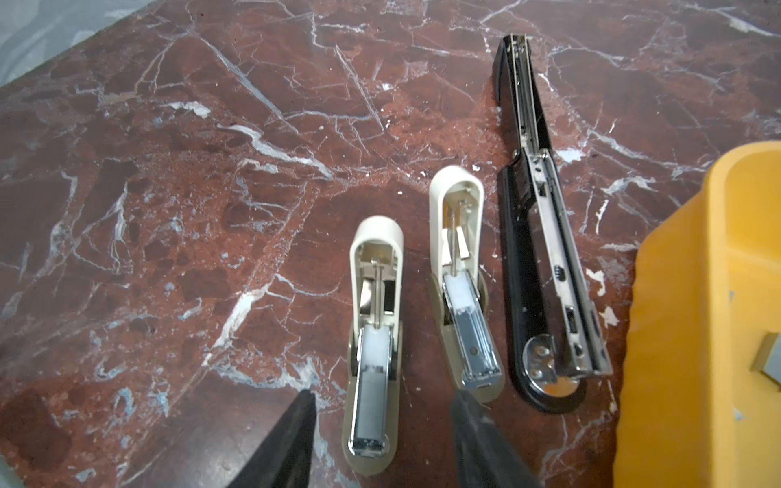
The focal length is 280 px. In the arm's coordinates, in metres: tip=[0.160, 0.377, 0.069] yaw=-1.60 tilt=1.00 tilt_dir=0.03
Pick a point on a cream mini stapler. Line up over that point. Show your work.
Cream mini stapler: at (370, 429)
Spot straight below the gripper: (385, 406)
Error right in the picture ~ -0.007 m
Error up in the picture ~ -0.008 m
Picture right, in the arm's axes = (cos(yaw), sin(yaw)) = (cos(-1.60), sin(-1.60)) = (-0.029, -1.000)
Picture up, in the arm's axes = (-sin(yaw), cos(yaw)) = (1.000, -0.029)
Move = error right * picture right + error up * picture up = -0.007 * (-0.029, -1.000) + (-0.008) * (1.000, -0.029) = (-0.008, 0.007) m
New position = tip + move = (0.160, 0.377) + (-0.008, 0.007) = (0.152, 0.384) m
Distance to move = sqrt((-0.008)**2 + 0.007**2) = 0.011 m
Lined up before moving (within 0.02 m)? 0.011 < 0.02, so yes
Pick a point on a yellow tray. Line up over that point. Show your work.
Yellow tray: at (701, 407)
Spot straight below the gripper: (385, 406)
Error right in the picture ~ 0.107 m
Error up in the picture ~ -0.002 m
Picture right, in the arm's axes = (cos(yaw), sin(yaw)) = (cos(-1.60), sin(-1.60)) = (-0.029, -1.000)
Picture up, in the arm's axes = (-sin(yaw), cos(yaw)) = (1.000, -0.029)
Move = error right * picture right + error up * picture up = 0.107 * (-0.029, -1.000) + (-0.002) * (1.000, -0.029) = (-0.005, -0.107) m
New position = tip + move = (0.160, 0.377) + (-0.005, -0.107) = (0.155, 0.270) m
Distance to move = sqrt((-0.005)**2 + (-0.107)**2) = 0.107 m
Lined up before moving (within 0.02 m)? 0.107 >= 0.02, so no
